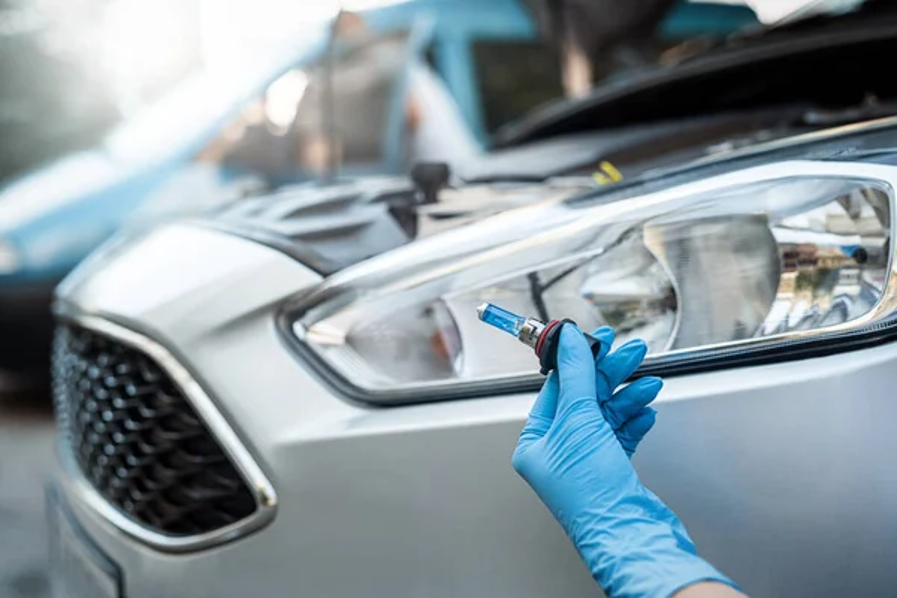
Determine the distance from the headlight lens located at (618, 278) to the blue nitrile glove located at (618, 402).
1. 35 mm
2. 145 mm
3. 72 mm
2
delta depth the car grille located at (142, 438) vs the blue nitrile glove located at (618, 402)?
1. 74 mm
2. 122 mm
3. 200 mm
3
Estimate, in the real 3D scene, the distance from the car grille located at (142, 438) to the car light bulb located at (532, 334).
1. 53 mm
2. 396 mm
3. 104 mm
4. 203 mm
2
depth of the car light bulb located at (532, 334)
1. 1667 mm
2. 662 mm
3. 2644 mm
4. 1051 mm
4
